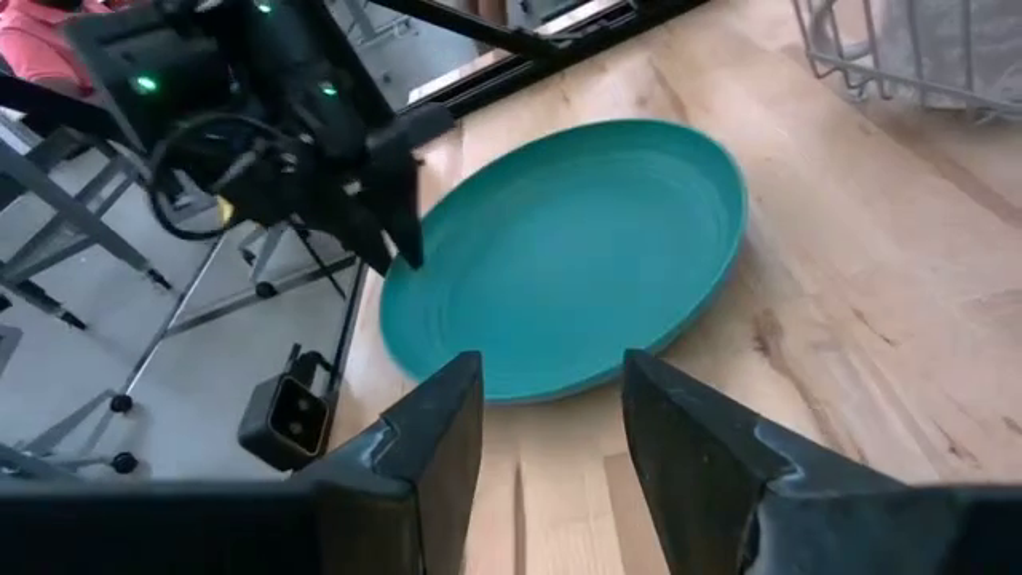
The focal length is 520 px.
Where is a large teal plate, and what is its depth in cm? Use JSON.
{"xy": [583, 238], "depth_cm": 38.8}
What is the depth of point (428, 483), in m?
0.062
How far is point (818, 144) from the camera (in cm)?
34.7
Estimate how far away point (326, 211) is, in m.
0.359
